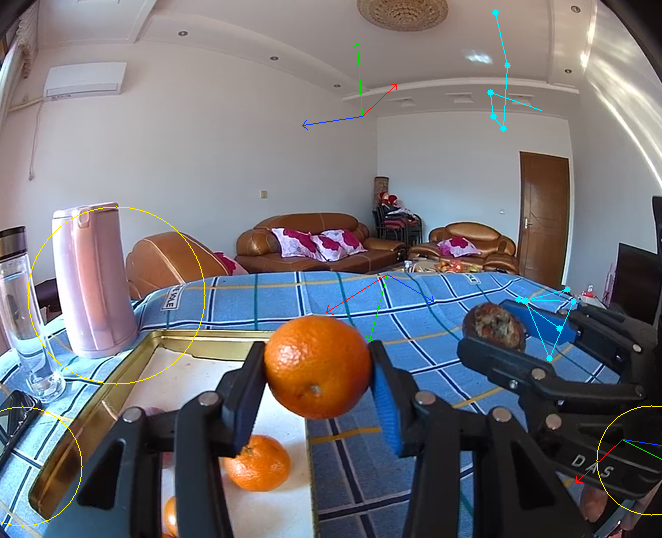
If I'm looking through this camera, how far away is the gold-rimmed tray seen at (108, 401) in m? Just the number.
0.16
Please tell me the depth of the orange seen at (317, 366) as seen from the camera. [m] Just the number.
0.09
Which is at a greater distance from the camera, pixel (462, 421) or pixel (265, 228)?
pixel (265, 228)
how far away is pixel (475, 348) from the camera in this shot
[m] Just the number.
0.12
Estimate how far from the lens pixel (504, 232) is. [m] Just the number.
3.51
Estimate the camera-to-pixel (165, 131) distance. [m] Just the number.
1.88
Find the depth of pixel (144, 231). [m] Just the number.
1.94
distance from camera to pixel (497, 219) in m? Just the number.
3.54
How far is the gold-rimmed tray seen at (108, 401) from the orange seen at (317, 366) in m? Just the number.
0.24
